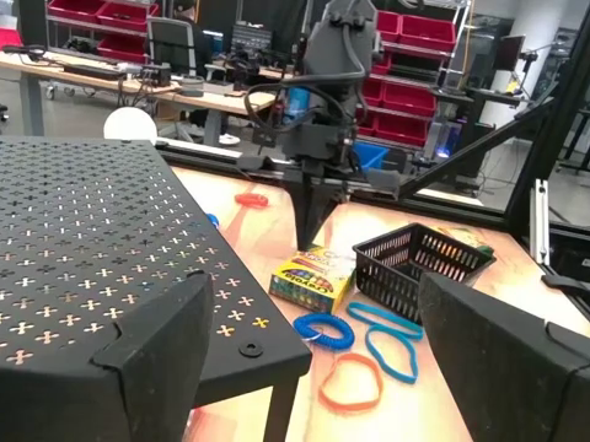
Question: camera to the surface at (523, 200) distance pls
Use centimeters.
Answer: 70.7

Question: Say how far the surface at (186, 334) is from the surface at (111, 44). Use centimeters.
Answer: 456.3

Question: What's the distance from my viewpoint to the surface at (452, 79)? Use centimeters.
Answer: 376.1

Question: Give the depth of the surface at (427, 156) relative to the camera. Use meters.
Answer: 3.875

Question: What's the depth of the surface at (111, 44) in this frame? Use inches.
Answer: 152.9

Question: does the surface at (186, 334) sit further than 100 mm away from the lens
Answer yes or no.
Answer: no

